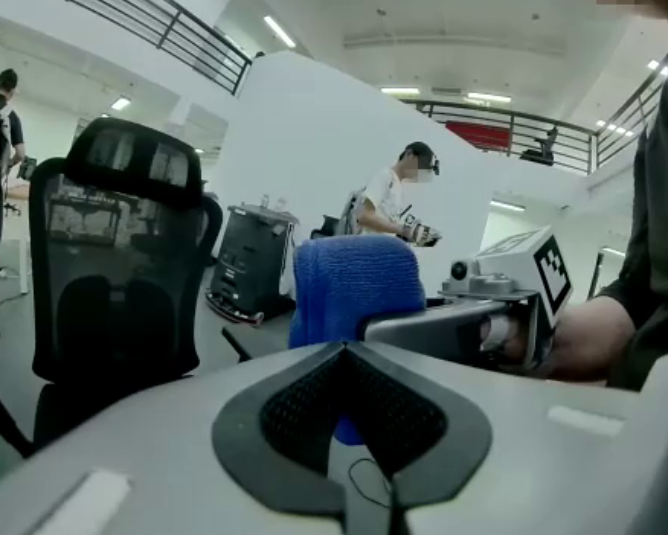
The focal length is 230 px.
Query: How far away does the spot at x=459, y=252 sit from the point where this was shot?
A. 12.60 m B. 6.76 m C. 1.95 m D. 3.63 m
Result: C
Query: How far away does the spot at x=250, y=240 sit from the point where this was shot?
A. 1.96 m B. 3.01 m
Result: A
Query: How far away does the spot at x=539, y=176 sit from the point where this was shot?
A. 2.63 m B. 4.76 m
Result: A
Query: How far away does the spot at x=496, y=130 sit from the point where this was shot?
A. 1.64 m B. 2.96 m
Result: B
